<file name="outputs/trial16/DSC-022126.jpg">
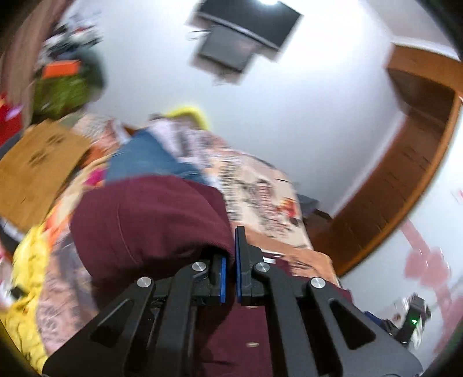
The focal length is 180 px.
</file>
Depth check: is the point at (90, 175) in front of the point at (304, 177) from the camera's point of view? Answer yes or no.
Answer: yes
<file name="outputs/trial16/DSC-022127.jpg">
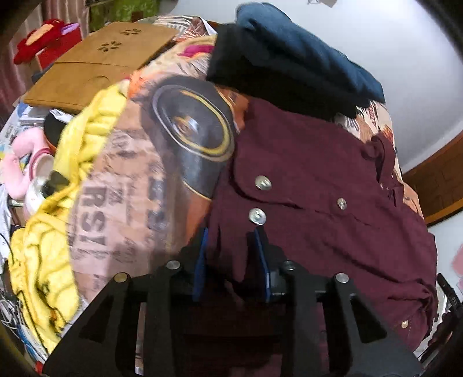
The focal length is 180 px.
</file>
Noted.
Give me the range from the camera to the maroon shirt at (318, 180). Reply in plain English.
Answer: Estimated at 16.6 centimetres.
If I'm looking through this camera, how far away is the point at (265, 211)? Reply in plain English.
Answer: About 13.8 centimetres from the camera.
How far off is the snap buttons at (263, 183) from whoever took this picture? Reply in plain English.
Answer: The depth is 14.5 centimetres.
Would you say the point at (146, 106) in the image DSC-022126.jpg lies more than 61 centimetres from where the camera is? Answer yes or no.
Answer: yes
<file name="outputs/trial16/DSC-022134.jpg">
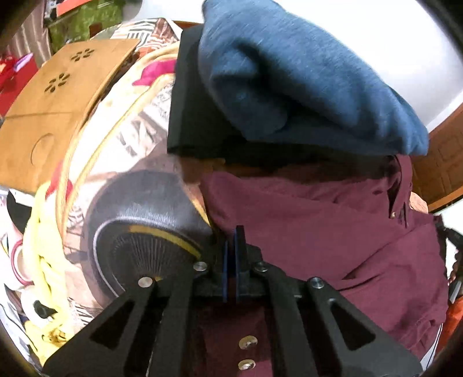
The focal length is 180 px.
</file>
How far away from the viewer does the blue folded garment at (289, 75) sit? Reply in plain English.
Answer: It's about 5.1 centimetres away.
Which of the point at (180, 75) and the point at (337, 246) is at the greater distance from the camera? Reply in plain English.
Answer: The point at (180, 75).
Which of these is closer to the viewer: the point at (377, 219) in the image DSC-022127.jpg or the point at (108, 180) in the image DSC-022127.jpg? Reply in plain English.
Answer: The point at (108, 180) in the image DSC-022127.jpg sits closer.
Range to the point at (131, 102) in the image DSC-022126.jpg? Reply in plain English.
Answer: That's 117.8 centimetres.
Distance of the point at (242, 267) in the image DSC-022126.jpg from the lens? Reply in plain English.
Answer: That's 7.5 centimetres.
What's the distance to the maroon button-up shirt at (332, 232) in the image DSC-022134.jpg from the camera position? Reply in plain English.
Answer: Around 11.9 centimetres.
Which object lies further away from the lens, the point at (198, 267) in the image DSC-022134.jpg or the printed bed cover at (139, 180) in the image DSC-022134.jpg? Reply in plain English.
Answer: The printed bed cover at (139, 180) in the image DSC-022134.jpg is deeper.
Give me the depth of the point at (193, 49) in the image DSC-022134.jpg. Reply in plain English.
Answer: The camera is 14.0 centimetres from the point at (193, 49) in the image DSC-022134.jpg.
